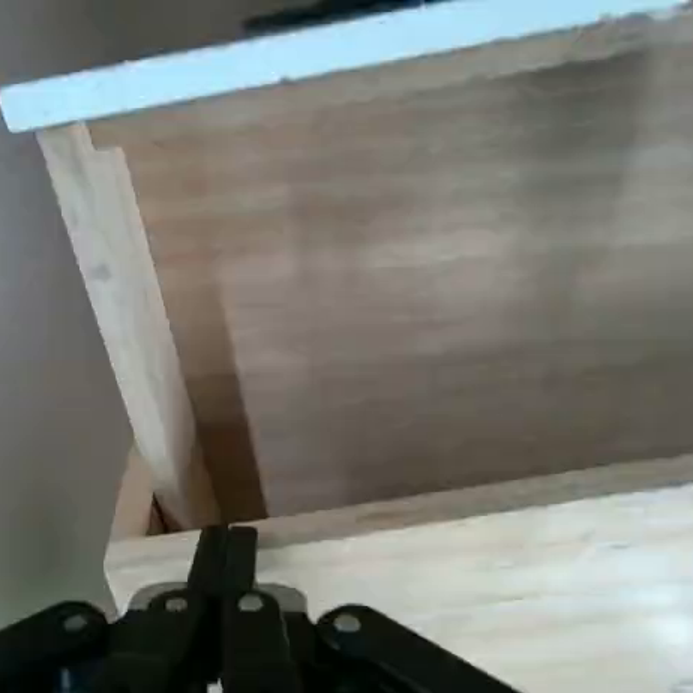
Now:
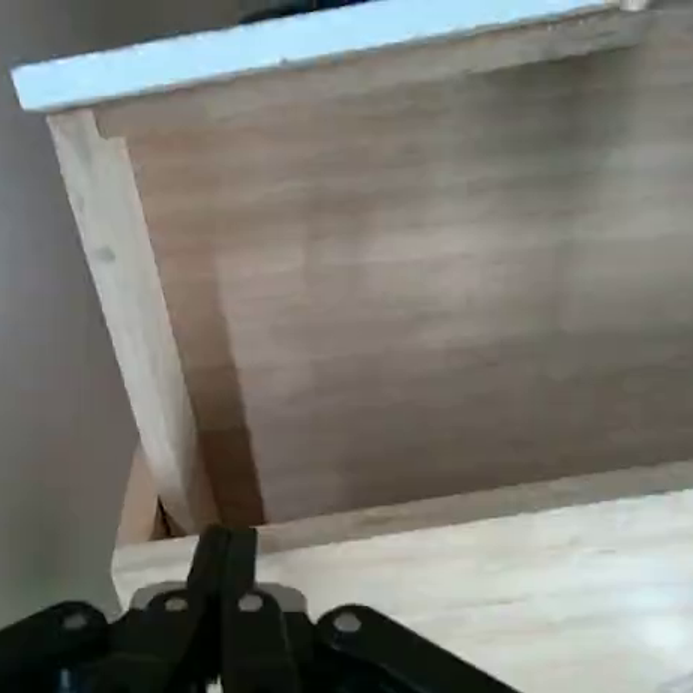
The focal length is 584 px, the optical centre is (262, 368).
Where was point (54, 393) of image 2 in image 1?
[51, 388]
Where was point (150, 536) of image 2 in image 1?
[145, 532]
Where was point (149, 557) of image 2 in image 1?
[145, 553]
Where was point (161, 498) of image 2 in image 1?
[156, 496]
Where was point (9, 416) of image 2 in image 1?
[5, 411]
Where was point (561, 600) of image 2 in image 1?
[572, 597]
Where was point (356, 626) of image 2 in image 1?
on the gripper
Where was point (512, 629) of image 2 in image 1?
[520, 627]
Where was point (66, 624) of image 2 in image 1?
on the gripper
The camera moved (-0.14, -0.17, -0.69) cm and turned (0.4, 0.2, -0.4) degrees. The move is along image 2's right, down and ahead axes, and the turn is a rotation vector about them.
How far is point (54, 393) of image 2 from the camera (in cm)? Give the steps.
Match in image 1: (51, 388)
Lens distortion: small
With the camera's turn undone = (51, 388) rotated by (-0.4, -0.2, 0.4) degrees = (48, 391)
Disparity in x = 48 - 54 = -6 px, too small to triangulate
Depth ≈ 37.0 cm
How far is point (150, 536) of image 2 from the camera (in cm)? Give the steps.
Match in image 1: (145, 532)
Lens distortion: small
With the camera's turn undone = (145, 532) rotated by (-0.4, -0.2, 0.4) degrees = (141, 536)
Disparity in x = 141 - 150 = -9 px, too small to triangulate
Depth ≈ 17.4 cm
